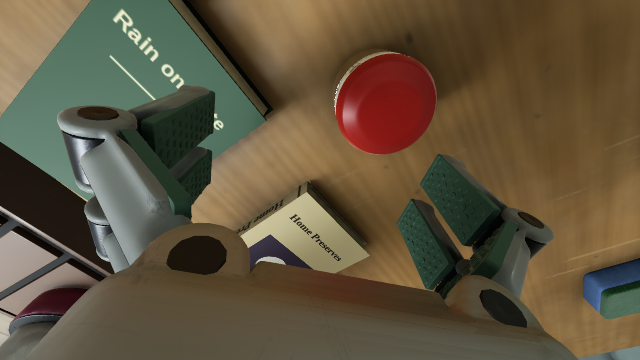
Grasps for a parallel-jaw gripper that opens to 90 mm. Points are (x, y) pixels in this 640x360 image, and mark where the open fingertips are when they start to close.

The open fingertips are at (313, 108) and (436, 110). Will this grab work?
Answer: Yes

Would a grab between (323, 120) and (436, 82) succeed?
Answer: Yes

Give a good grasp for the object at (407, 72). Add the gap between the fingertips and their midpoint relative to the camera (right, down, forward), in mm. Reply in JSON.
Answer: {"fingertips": [[333, 138], [430, 51]], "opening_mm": 83, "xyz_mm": [40, -56, 166]}

